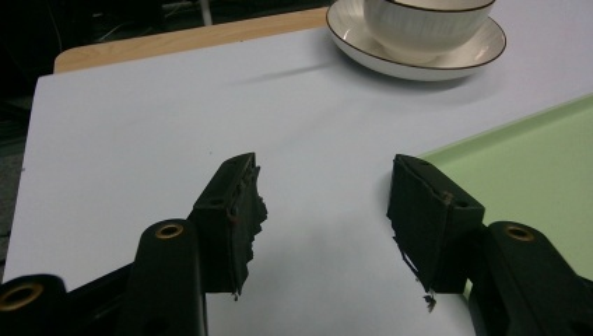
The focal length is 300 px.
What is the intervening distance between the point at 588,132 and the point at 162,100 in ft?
1.200

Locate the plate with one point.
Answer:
[483,53]

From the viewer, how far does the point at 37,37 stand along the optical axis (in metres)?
1.069

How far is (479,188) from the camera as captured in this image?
0.210 meters

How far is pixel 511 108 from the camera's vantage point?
276 mm

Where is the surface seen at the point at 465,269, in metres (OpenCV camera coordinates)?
(0.043, 0.026, 0.077)

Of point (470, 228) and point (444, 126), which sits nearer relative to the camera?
point (470, 228)

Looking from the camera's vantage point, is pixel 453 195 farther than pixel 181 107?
No

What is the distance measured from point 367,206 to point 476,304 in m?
0.132

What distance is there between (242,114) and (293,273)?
0.146 meters

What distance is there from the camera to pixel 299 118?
0.848ft

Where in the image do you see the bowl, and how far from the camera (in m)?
(420, 24), 0.250 m

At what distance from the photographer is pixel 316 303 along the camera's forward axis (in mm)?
160

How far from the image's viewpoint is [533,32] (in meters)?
0.381

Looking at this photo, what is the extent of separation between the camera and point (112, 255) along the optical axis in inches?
6.89

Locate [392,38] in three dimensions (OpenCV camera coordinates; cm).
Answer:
(8.6, -11.7, 27.3)

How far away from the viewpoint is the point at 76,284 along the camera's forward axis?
0.536 feet

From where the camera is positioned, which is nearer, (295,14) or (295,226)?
(295,226)

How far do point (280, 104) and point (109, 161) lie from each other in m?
0.142
